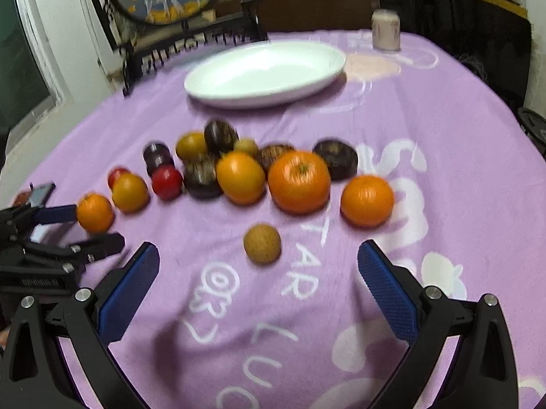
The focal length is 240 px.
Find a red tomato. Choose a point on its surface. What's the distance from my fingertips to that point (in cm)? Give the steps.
Where the fingertips would meet: pixel (261, 241), depth ≈ 12.9 cm
Red tomato: pixel (166, 178), depth ≈ 20.0 cm
Forward = object depth - fingertip depth = 20.0 - 12.9 = 7.1 cm
Right of the fingertips ≈ -8.3 cm
Down from the fingertips ≈ -3.4 cm
Straight-line distance = √(forward² + right² + down²) = √(7.1² + (-8.3)² + (-3.4)²) = 11.4 cm
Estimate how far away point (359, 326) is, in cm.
10.5
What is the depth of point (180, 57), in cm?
55.7
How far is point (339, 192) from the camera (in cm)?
17.9
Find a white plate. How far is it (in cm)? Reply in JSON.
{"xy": [259, 74], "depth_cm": 38.3}
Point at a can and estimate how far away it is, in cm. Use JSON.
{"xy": [386, 22], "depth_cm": 36.3}
